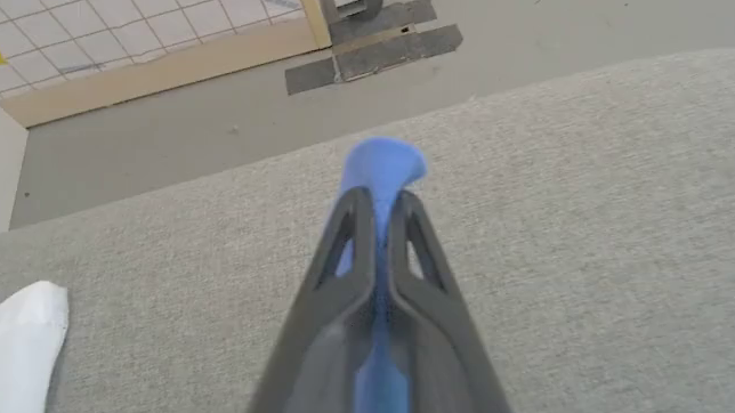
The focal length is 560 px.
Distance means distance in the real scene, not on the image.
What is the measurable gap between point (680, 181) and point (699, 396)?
8.3 centimetres

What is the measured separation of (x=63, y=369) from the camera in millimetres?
224

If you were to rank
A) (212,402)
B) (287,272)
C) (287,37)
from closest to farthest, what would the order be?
(212,402) < (287,272) < (287,37)

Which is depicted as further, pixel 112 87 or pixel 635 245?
pixel 112 87

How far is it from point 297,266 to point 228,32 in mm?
574

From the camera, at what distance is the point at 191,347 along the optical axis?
0.219 meters

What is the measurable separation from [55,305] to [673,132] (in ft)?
0.885

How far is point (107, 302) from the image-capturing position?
240 mm

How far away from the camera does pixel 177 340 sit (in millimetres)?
222

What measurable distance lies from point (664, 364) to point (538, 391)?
1.65 inches

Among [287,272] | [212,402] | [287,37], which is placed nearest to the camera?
[212,402]

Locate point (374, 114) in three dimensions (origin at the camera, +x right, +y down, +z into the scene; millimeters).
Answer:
(10, -115, 697)

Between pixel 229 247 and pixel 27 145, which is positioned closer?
pixel 229 247

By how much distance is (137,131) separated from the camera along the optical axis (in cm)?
77.1

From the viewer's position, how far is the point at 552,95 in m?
0.274

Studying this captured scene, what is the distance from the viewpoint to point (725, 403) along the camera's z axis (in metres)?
0.181

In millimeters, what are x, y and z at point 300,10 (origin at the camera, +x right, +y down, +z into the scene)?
(-86, -254, 712)

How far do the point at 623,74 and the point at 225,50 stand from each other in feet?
1.937

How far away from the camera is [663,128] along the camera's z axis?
241 millimetres

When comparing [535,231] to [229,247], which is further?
[229,247]

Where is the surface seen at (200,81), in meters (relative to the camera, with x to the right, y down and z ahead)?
(-0.236, -0.178, 0.786)

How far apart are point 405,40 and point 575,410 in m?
0.631

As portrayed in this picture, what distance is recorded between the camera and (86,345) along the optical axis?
0.229 metres
